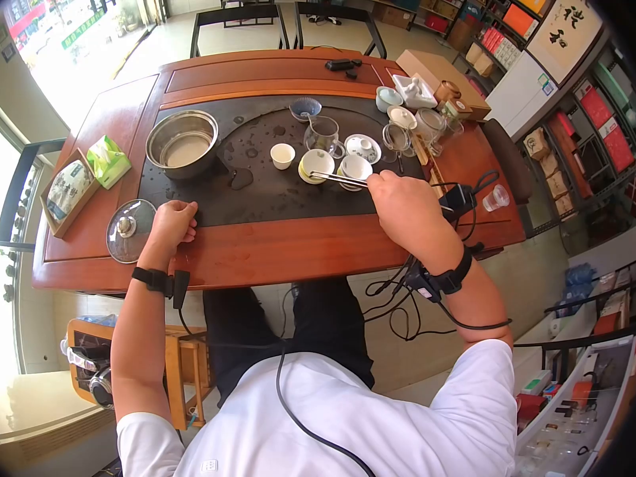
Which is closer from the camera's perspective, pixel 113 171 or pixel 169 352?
pixel 113 171

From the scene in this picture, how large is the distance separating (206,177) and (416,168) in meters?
0.556

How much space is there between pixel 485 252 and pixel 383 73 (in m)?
0.741

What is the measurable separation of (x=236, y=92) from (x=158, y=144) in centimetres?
30.3

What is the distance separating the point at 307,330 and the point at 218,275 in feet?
0.858

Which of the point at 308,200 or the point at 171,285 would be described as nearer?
the point at 171,285

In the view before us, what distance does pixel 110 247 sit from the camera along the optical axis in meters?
0.413

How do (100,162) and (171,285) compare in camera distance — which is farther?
(100,162)

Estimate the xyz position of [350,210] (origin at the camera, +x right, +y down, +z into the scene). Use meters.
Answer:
(0.073, -0.064, 0.549)

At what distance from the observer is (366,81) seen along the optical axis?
718mm

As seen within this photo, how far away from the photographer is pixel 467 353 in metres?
0.293

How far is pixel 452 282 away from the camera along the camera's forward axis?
0.955ft

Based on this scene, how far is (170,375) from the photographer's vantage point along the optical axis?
46.4 centimetres

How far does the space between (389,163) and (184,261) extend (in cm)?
57.3

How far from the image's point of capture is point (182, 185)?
0.494m

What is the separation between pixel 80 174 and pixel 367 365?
93.8 cm

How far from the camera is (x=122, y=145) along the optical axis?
48.8cm

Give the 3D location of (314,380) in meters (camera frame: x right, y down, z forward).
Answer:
(-0.001, 0.239, 0.361)

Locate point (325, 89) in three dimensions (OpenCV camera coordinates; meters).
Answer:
(0.033, -0.466, 0.665)

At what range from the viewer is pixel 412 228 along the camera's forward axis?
29.6 centimetres

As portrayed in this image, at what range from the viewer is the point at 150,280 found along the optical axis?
31.8cm
